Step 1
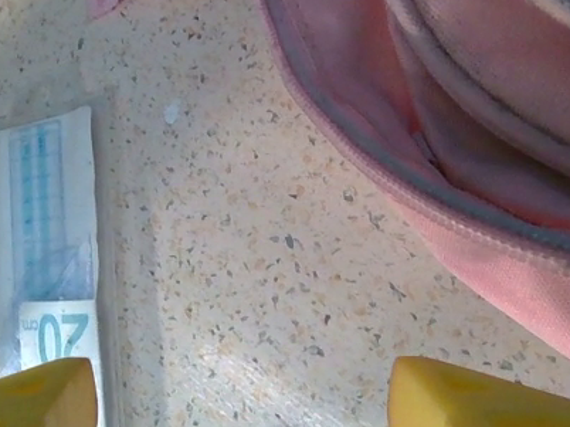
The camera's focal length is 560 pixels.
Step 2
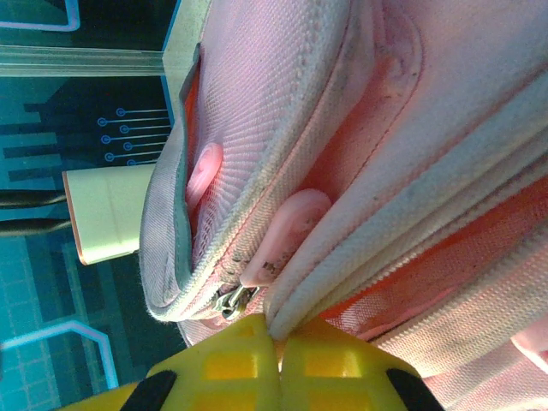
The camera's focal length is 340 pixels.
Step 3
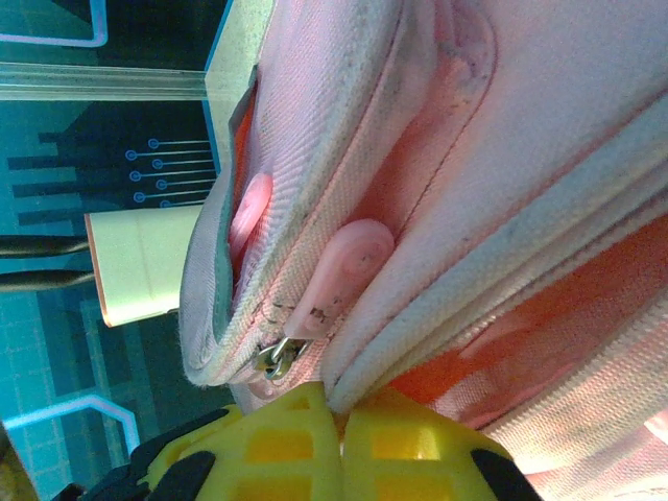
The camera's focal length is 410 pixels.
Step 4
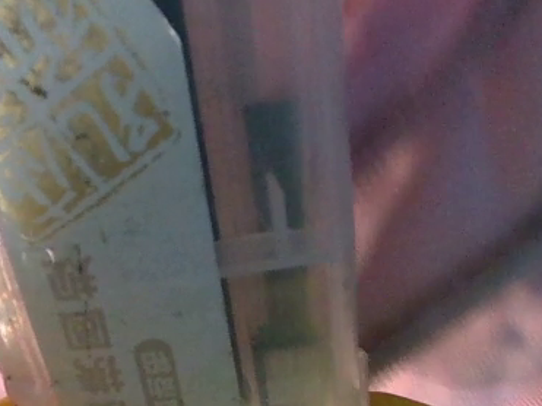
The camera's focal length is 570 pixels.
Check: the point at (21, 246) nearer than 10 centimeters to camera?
Yes
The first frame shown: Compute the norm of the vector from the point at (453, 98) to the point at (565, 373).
8.4 centimeters
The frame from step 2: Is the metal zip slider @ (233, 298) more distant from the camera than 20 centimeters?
No
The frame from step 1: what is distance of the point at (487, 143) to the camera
14.5 centimeters
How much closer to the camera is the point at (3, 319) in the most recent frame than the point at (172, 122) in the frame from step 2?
65.1 centimeters
